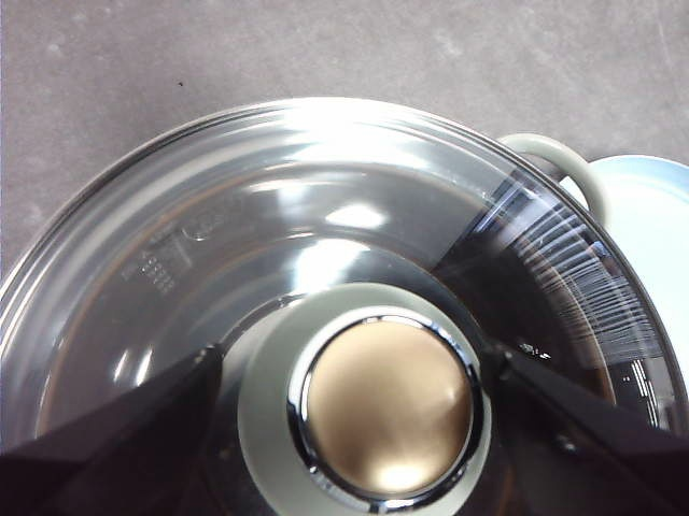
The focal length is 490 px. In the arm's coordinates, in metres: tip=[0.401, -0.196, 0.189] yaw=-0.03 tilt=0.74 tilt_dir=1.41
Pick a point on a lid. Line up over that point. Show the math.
Lid: pixel (256, 209)
Spot straight below the gripper: (352, 357)
Error right in the image ≈ -0.032 m
Error up in the image ≈ 0.065 m
Image right, in the arm's axes = (cos(yaw), sin(yaw)) = (cos(-0.03), sin(-0.03)) = (1.000, -0.030)
Image up, in the arm's axes = (-sin(yaw), cos(yaw)) = (0.030, 1.000)
Move = error right * image right + error up * image up = -0.032 * (1.000, -0.030) + 0.065 * (0.030, 1.000) = (-0.030, 0.066) m
Goal = tip + move = (0.401, -0.196) + (-0.030, 0.066) = (0.371, -0.130) m
Distance to move = sqrt((-0.030)^2 + 0.066^2) = 0.072 m
Lined up to begin with (within 0.02 m)? 0.072 >= 0.02, so no
